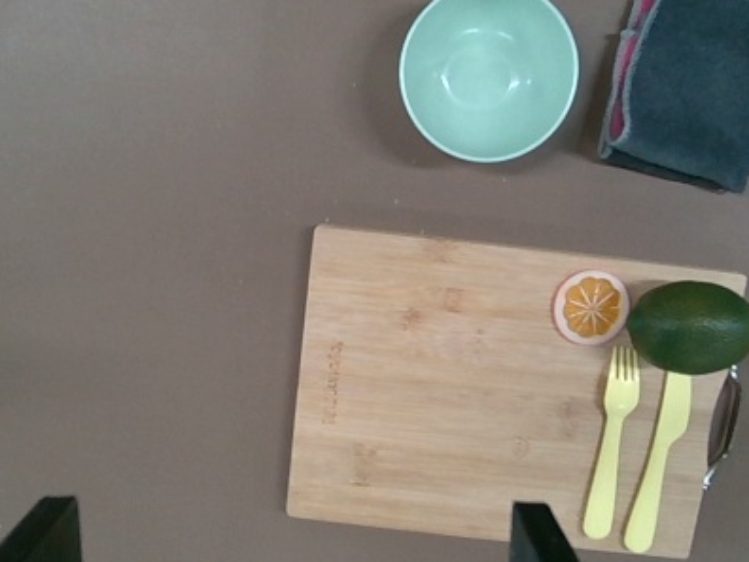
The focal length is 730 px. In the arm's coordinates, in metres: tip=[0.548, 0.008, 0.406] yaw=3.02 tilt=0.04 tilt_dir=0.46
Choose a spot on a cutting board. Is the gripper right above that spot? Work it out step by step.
Cutting board: pixel (449, 409)
Where the gripper would land: (350, 259)
Offset right in the picture ≈ 0.075 m
Offset up in the picture ≈ -0.120 m
Picture right, in the arm's axes = (cos(yaw), sin(yaw)) = (cos(3.02), sin(3.02)) = (-0.993, 0.121)
Picture up, in the arm's axes = (-sin(yaw), cos(yaw)) = (-0.121, -0.993)
Move = offset right · picture right + offset up · picture up = 0.075 · (-0.993, 0.121) + (-0.120) · (-0.121, -0.993) = (-0.060, 0.128) m
New position = tip + move = (0.548, 0.008) + (-0.060, 0.128) = (0.488, 0.136) m
Distance to move = √((-0.060)² + 0.128²) = 0.141 m
Lined up (within 0.02 m)? 0.141 ≥ 0.02, so no
